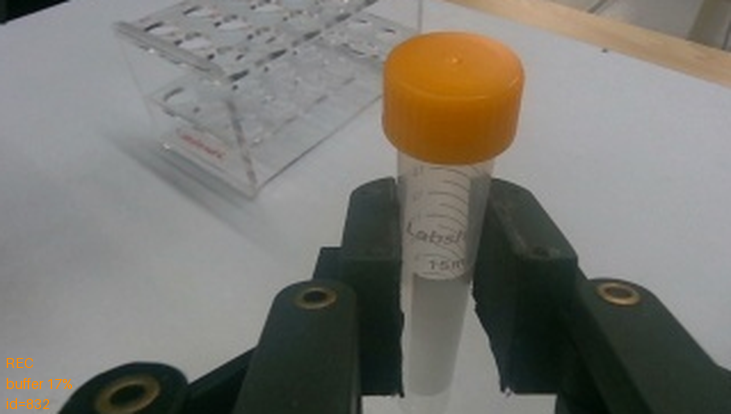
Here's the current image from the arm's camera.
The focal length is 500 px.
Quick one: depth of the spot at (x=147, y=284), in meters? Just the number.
0.230
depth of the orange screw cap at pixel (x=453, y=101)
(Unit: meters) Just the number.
0.061
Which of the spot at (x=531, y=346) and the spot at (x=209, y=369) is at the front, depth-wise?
spot at (x=531, y=346)
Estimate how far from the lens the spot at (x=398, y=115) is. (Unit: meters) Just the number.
0.067
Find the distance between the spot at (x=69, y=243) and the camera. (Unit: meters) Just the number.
0.250
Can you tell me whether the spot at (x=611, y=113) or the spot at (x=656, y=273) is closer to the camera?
spot at (x=656, y=273)
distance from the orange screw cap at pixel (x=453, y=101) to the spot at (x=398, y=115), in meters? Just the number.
0.009
